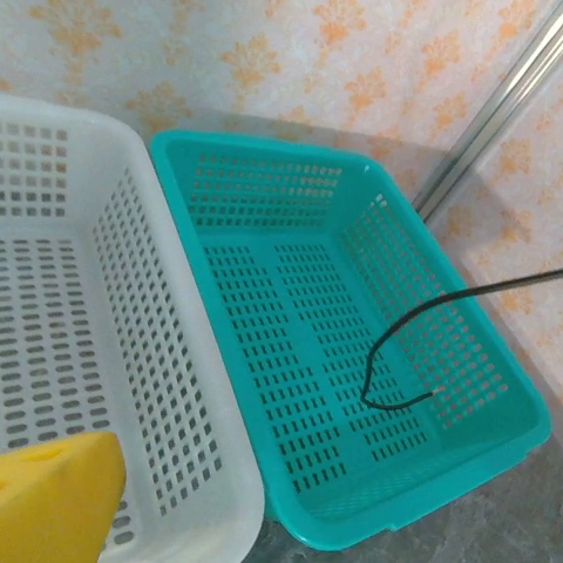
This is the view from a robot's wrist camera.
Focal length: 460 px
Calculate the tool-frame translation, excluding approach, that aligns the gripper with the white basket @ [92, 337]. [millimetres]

Shift 195 mm left and 119 mm down.

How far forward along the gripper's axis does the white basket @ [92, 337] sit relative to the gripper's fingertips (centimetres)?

Around 23 cm forward.

